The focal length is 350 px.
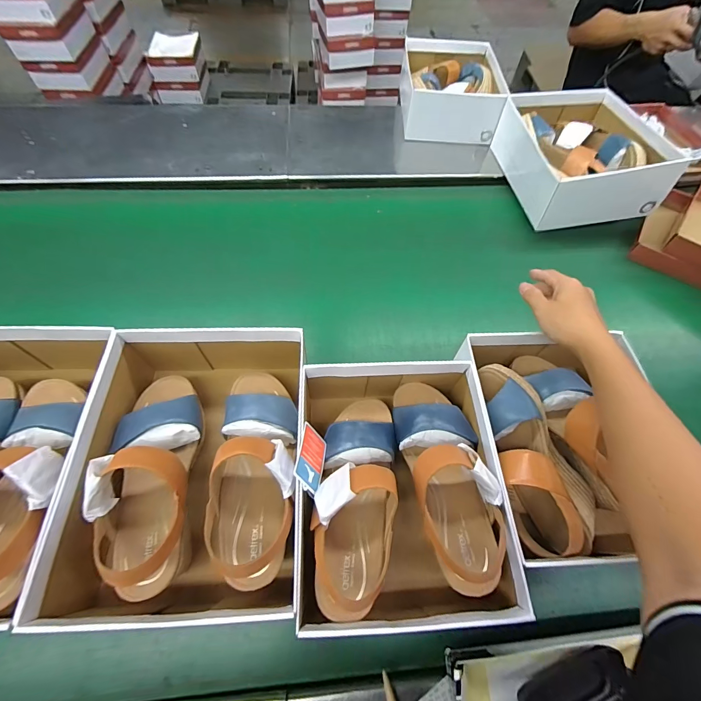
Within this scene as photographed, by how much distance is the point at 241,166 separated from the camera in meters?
0.760

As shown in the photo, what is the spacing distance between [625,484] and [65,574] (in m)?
0.537

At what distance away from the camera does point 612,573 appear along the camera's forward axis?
0.409 meters

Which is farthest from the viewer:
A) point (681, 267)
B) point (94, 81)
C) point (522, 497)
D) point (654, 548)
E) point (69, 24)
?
point (94, 81)

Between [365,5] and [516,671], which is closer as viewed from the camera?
[516,671]

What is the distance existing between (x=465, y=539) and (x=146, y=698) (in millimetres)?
364

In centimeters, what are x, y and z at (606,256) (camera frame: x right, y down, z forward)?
(49.5, -18.2, 67.3)

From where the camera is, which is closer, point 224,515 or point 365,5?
point 224,515

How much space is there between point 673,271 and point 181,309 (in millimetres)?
910

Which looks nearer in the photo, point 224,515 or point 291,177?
point 224,515

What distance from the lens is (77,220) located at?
0.741 metres

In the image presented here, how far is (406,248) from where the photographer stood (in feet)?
2.403

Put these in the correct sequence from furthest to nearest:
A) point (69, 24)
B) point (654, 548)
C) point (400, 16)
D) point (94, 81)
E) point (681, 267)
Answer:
point (400, 16), point (94, 81), point (69, 24), point (681, 267), point (654, 548)

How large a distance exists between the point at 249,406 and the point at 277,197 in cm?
46.6

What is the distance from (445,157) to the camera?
86.7 cm

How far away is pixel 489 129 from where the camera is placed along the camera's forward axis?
2.645ft

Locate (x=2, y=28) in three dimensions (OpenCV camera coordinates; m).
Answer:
(-1.250, -1.155, 1.250)

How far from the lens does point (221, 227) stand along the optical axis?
65.2 centimetres

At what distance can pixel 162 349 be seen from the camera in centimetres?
49.1

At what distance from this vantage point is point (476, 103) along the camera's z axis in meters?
0.775

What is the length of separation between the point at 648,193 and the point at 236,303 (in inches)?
31.03

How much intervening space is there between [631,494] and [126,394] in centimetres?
55.4

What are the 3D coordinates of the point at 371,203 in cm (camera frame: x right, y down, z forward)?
(4.4, -31.1, 73.5)
